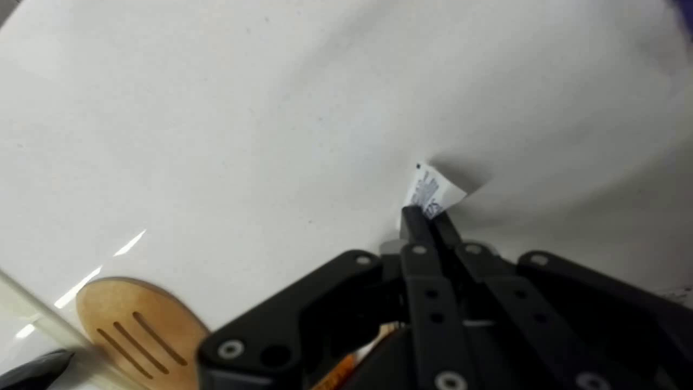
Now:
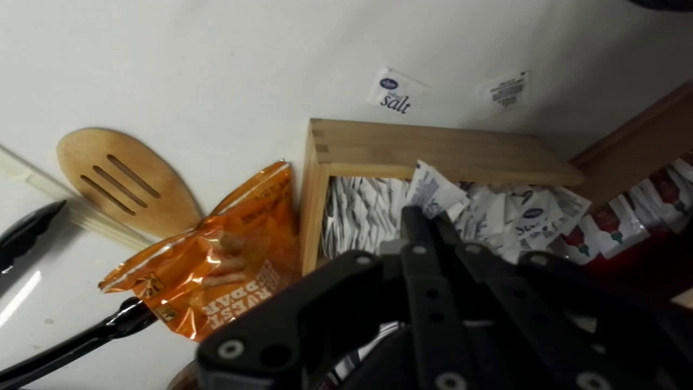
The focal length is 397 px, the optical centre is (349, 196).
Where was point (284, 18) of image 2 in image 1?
[386, 191]
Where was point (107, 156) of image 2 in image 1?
[133, 313]
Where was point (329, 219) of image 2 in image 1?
out of view
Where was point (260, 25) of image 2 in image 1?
[353, 194]
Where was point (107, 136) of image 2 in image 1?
[137, 290]
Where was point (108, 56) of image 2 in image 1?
[158, 206]
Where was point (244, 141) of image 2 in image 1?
hidden
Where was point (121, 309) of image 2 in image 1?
out of view
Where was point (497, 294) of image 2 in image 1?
on the gripper
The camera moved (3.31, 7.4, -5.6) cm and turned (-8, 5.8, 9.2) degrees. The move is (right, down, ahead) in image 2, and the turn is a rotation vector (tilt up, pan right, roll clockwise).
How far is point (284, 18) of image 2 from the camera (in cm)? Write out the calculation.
In image 1: (386, 191)
Lens distortion: small
With the camera's turn undone = (386, 191) rotated by (8, -5.8, -9.2) degrees = (340, 133)
Disparity in y = 133 - 18 = 115 px
Pixels from centre = 133 - 196 = -63 px
Depth = (focal length × move down - pixels from centre × move ahead) / disparity = (397 × 7.4 - (-63) × (-5.6)) / 115 = (2937.8 - 352.8) / 115 = 2585 / 115 = 22.5 cm
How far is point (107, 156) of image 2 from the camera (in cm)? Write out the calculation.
In image 1: (133, 313)
Lens distortion: small
With the camera's turn undone = (133, 313) rotated by (8, -5.8, -9.2) degrees = (106, 297)
Disparity in y = 297 - 156 = 141 px
Pixels from centre = 297 - 196 = 101 px
Depth = (focal length × move down - pixels from centre × move ahead) / disparity = (397 × 7.4 - 101 × (-5.6)) / 141 = (2937.8 - (-565.6)) / 141 = 3503.4 / 141 = 24.8 cm
